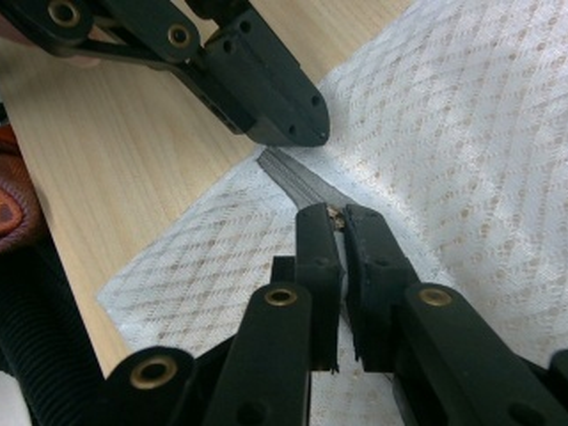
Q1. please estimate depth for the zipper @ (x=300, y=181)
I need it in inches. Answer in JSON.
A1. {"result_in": 4.6}

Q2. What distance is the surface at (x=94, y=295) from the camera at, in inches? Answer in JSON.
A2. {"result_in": 5.8}

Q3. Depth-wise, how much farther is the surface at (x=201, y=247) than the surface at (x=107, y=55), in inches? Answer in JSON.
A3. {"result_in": 1.8}

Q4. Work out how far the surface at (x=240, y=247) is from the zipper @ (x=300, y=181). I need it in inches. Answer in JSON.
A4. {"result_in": 1.2}

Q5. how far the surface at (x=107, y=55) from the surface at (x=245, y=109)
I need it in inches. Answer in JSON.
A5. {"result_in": 1.3}

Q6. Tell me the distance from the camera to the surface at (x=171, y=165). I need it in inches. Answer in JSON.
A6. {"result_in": 5.9}

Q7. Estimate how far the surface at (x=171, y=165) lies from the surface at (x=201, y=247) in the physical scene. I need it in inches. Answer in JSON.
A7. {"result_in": 1.4}

